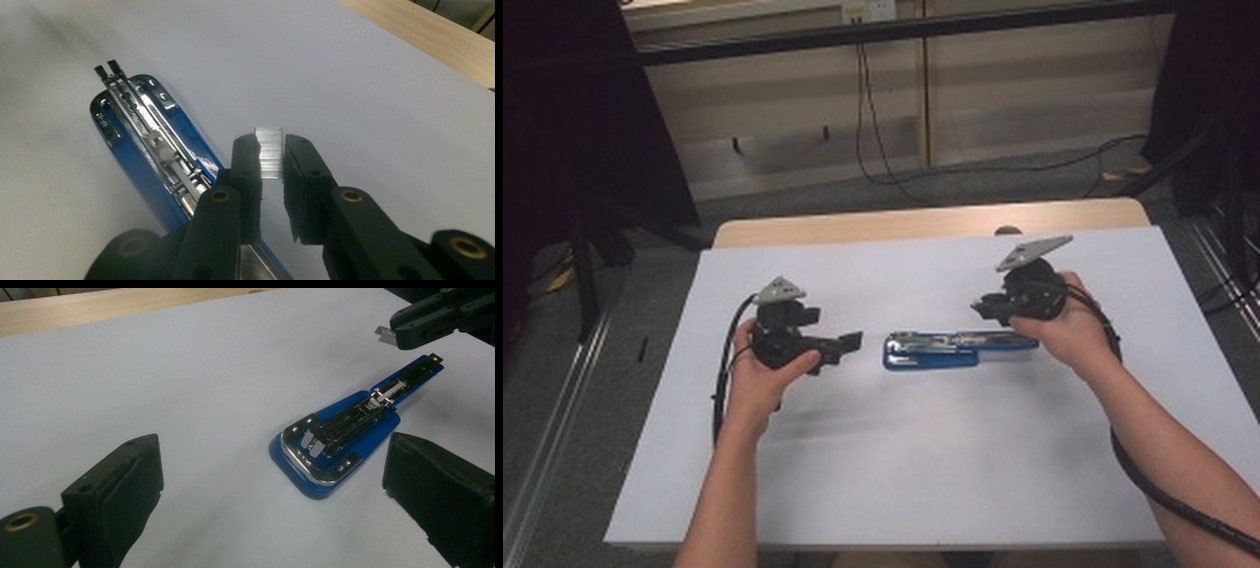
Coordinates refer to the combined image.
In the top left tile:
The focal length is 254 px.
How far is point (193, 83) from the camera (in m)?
0.21
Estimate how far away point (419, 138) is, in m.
0.18
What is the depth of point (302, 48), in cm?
23.3
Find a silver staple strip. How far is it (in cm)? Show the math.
Location: (270, 150)
Opposite edges: (269, 129), (269, 178)
Size in the image = 178 − 129 = 49 px
True size ≈ 1.9 cm
Distance = focal length × true size ÷ size in the image = 254 × 1.9 ÷ 49 = 9.8 cm
